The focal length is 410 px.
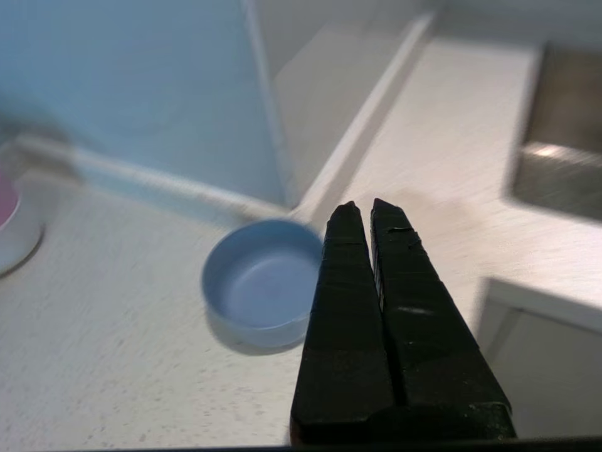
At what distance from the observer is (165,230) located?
498mm

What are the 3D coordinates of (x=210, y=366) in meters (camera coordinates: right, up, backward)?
(-0.082, -0.128, -0.375)

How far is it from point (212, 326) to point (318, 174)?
0.723 ft

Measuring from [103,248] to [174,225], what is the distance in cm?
8.6

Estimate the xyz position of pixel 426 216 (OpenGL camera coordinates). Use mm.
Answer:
(148, 11, -478)

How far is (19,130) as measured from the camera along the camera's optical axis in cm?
60.8

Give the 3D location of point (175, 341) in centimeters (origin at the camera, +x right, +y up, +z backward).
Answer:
(-12.1, -11.1, -40.0)

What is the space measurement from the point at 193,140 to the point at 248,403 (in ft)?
0.91

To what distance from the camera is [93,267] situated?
48.1 cm

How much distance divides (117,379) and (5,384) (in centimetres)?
10.9

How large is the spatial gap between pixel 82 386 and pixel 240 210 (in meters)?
0.22

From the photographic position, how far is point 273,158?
418 mm

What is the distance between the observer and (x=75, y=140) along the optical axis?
1.872 feet

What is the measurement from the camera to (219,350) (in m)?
0.39

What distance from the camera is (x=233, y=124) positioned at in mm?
407

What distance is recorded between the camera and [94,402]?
0.37 metres

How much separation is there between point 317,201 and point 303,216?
3.2 centimetres

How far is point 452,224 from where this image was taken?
46.2 cm
